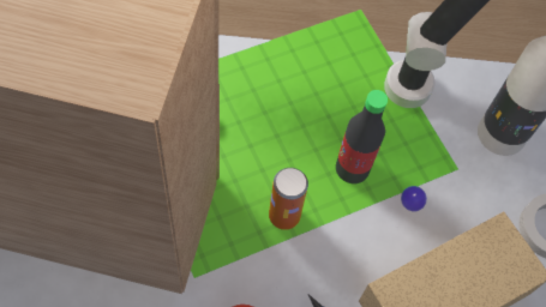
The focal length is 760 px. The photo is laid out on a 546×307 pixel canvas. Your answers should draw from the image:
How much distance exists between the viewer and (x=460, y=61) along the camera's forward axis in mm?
1423

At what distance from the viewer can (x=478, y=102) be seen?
1384mm

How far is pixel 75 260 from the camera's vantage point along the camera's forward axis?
116.5 centimetres

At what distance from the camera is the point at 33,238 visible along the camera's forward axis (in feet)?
3.646

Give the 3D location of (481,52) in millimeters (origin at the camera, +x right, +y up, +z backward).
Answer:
(623, 303, -2280)

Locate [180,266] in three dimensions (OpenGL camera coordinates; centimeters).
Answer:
(-13.2, -16.2, -108.2)

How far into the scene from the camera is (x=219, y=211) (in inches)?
49.46

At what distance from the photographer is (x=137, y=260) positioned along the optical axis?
1089 mm

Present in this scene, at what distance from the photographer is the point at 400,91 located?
134.2cm

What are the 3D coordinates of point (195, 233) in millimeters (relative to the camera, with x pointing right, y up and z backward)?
(-118, -121, -1152)

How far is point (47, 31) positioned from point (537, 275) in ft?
2.612

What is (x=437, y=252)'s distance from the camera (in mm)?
1150

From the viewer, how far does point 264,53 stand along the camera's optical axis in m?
1.404
